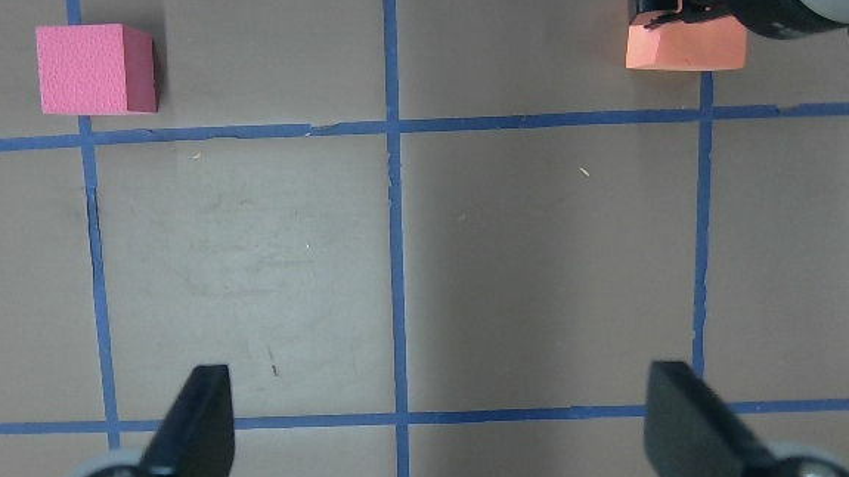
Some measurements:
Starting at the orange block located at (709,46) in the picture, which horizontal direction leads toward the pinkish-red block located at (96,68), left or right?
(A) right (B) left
(B)
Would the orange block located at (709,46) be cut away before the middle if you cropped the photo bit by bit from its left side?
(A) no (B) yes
(A)
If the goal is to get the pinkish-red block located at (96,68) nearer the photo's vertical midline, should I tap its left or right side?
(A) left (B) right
(A)
